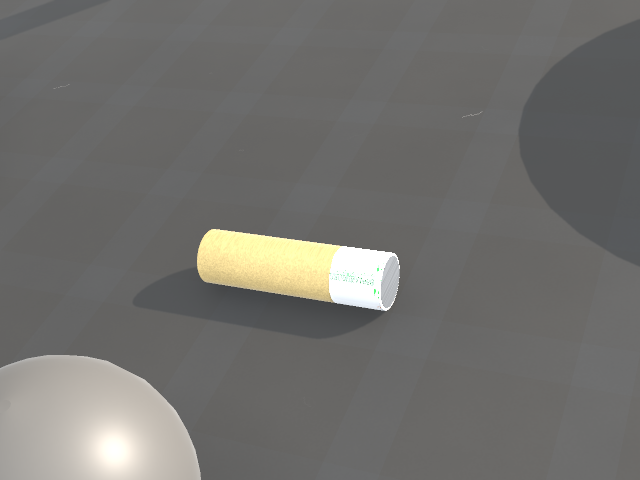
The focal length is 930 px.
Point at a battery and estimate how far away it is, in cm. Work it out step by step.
Location: (300, 268)
Endpoints: (198, 251), (398, 283)
Apparent span = √((398 − 198)² + (283 − 251)²) = 203 px
Actual span ≈ 6.7 cm
Depth = focal length × actual span ÷ apparent span = 930 × 6.7 ÷ 203 = 30.7 cm
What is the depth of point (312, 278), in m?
0.291
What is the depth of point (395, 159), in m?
0.355
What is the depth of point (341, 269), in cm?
28.7
